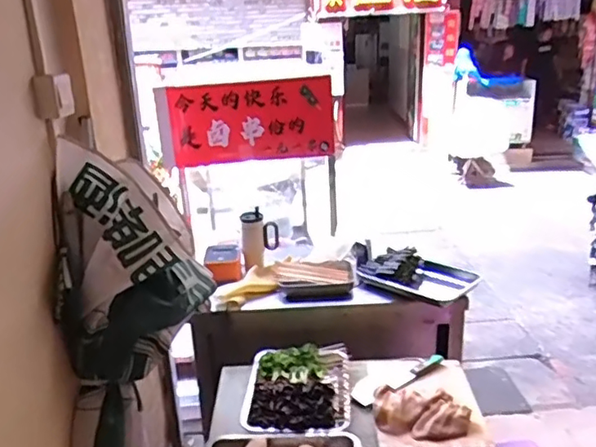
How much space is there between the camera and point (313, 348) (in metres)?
1.620

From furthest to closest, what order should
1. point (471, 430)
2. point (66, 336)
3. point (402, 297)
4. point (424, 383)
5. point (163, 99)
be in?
point (163, 99) → point (402, 297) → point (424, 383) → point (471, 430) → point (66, 336)

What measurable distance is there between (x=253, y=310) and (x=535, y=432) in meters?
1.163

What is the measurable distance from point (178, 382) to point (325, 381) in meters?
0.897

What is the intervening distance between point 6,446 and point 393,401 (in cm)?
86.2

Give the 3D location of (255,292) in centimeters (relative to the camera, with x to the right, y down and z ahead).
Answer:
(-13.6, 22.3, 185.7)

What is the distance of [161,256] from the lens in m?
1.221

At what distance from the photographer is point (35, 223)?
121.6 centimetres

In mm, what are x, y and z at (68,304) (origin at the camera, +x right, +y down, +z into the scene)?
(-480, 170, 1200)

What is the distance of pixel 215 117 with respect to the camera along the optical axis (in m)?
2.467

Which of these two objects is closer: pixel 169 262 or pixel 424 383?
pixel 169 262

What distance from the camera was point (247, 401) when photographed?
150.0 cm

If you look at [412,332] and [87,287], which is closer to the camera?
[87,287]

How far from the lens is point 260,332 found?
1894mm

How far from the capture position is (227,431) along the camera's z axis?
1.434 meters

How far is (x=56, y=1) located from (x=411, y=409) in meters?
1.247

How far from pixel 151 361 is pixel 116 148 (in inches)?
22.15

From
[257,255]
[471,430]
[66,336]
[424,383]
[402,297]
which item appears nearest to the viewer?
[66,336]

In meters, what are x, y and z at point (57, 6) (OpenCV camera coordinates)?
(-0.525, -0.473, 1.255)

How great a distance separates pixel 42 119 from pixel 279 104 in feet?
4.490

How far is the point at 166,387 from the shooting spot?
193.7 centimetres

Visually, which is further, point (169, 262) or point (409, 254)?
point (409, 254)

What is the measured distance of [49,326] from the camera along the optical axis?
3.881ft
